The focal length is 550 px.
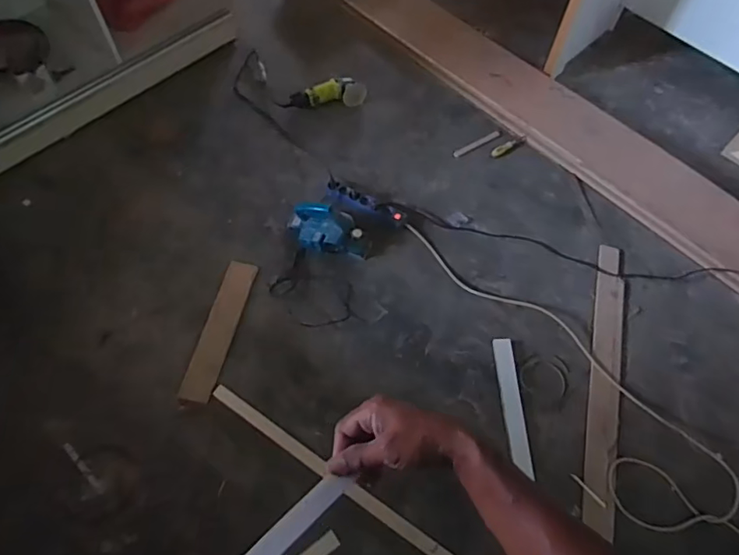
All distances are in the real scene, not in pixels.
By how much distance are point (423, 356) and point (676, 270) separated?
0.913m

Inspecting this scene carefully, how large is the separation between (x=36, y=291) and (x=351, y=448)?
1.616 meters

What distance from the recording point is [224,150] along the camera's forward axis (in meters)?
1.984

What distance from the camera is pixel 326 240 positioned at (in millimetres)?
1748

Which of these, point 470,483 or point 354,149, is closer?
point 470,483

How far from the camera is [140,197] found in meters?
1.910

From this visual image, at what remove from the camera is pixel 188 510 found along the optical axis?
143.5 cm

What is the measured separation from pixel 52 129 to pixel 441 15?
1.639m

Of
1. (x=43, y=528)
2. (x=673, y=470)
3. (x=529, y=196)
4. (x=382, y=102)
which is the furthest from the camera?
(x=382, y=102)

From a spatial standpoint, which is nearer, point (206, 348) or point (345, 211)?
point (206, 348)

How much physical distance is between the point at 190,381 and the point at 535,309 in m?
1.081

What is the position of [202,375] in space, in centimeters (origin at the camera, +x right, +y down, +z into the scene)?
(-48.5, 28.3, 159.0)

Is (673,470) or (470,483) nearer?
(470,483)

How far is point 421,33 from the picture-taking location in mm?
2340

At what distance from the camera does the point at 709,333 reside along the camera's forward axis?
67.40 inches

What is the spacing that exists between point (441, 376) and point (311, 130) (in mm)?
1031

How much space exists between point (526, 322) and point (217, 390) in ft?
3.171

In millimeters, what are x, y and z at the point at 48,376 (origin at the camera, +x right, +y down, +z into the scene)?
(-933, 286, 1595)

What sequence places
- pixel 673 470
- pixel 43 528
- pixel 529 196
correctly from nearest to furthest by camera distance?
1. pixel 43 528
2. pixel 673 470
3. pixel 529 196

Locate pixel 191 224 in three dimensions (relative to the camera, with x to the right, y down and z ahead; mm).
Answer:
(-598, -179, 1839)

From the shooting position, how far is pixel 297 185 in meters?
1.890

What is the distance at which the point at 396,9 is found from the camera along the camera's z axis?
2399 mm

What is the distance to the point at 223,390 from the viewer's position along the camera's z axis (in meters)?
1.586
